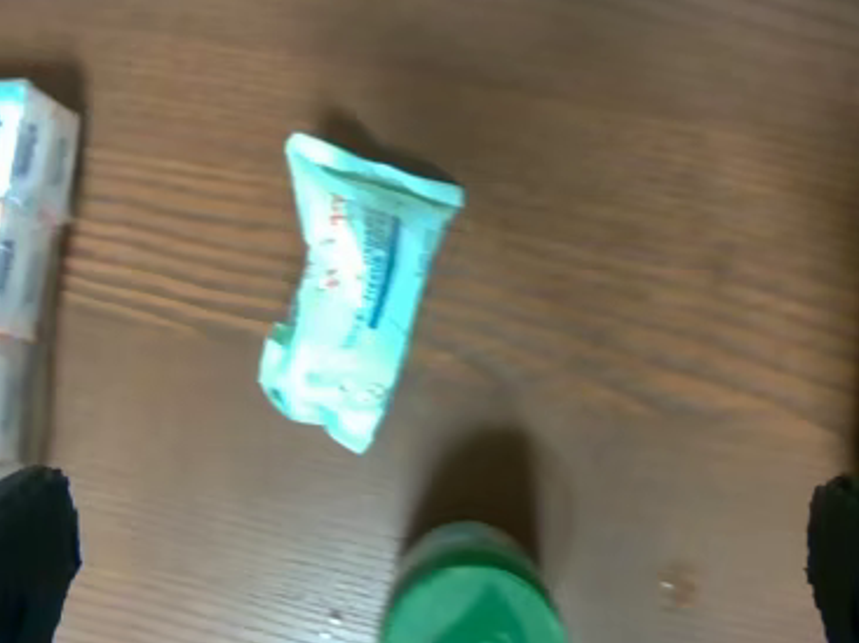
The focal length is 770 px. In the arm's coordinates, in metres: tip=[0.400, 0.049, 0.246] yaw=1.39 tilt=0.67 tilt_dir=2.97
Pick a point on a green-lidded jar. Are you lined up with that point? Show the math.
Green-lidded jar: at (470, 616)
Spot straight below the gripper: (432, 435)
Gap right in the image ≈ 0.014 m
Gap up in the image ≈ -0.056 m
Image right, in the arm's axes = (cos(yaw), sin(yaw)) = (cos(1.39), sin(1.39)) = (0.180, 0.984)
Image up, in the arm's axes = (-sin(yaw), cos(yaw)) = (-0.984, 0.180)
Move = gap right · image right + gap up · image up = 0.014 · (0.180, 0.984) + (-0.056) · (-0.984, 0.180) = (0.058, 0.004) m
New position = tip + move = (0.400, 0.049) + (0.058, 0.004) = (0.458, 0.053) m
Length of the move = √(0.058² + 0.004²) = 0.058 m
Lined up (within 0.02 m)? 0.058 ≥ 0.02, so no
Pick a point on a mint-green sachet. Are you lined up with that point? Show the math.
Mint-green sachet: at (376, 210)
Spot straight below the gripper: (432, 435)
Gap right in the image ≈ -0.024 m
Gap up in the image ≈ 0.094 m
Image right, in the arm's axes = (cos(yaw), sin(yaw)) = (cos(1.39), sin(1.39)) = (0.180, 0.984)
Image up, in the arm's axes = (-sin(yaw), cos(yaw)) = (-0.984, 0.180)
Move = gap right · image right + gap up · image up = -0.024 · (0.180, 0.984) + 0.094 · (-0.984, 0.180) = (-0.097, -0.007) m
New position = tip + move = (0.400, 0.049) + (-0.097, -0.007) = (0.303, 0.042) m
Length of the move = √((-0.097)² + (-0.007)²) = 0.097 m
Lined up (within 0.02 m)? 0.097 ≥ 0.02, so no
